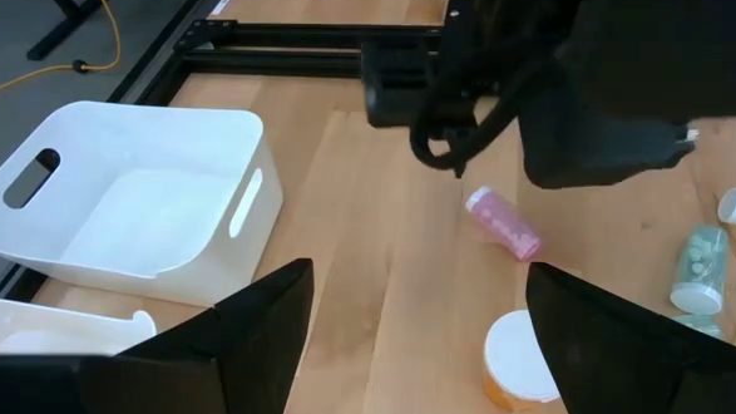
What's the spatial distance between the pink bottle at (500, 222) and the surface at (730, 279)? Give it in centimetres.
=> About 16.3cm.
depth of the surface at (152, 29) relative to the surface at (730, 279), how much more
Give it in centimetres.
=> About 201.3cm.
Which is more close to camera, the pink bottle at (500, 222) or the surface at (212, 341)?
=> The surface at (212, 341).
